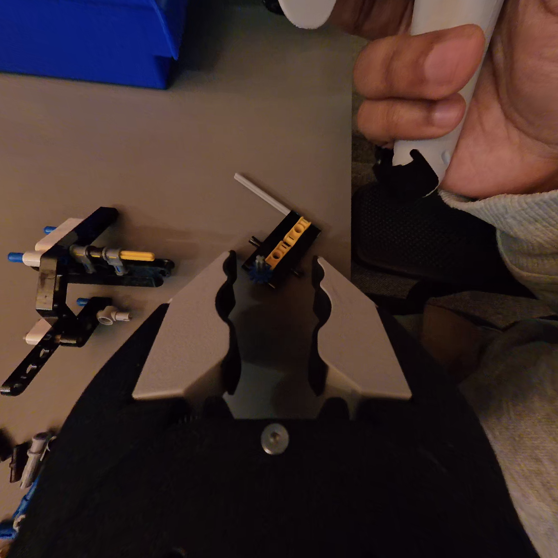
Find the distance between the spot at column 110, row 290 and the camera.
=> 143 mm
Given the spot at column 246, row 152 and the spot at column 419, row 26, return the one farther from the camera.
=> the spot at column 246, row 152
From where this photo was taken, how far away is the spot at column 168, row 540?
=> 38 mm
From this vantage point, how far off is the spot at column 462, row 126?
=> 104 mm
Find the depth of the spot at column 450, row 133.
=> 102 mm
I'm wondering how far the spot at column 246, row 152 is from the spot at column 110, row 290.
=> 131 mm
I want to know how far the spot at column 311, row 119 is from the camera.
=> 180 mm
